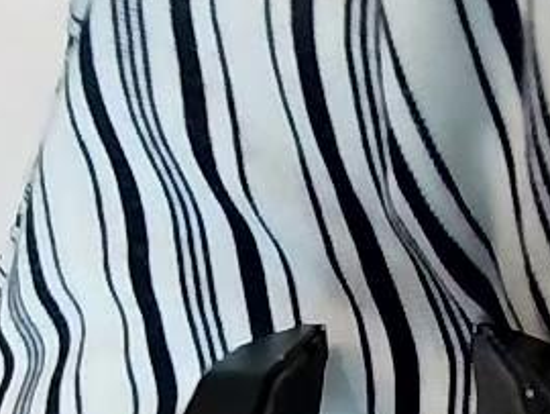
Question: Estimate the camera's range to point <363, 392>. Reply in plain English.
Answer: The depth of point <363, 392> is 0.104 metres.

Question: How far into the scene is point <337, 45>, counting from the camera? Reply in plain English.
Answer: From the lens, point <337, 45> is about 0.109 metres away.

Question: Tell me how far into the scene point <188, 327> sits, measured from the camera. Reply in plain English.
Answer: The distance between the lens and point <188, 327> is 0.126 metres.

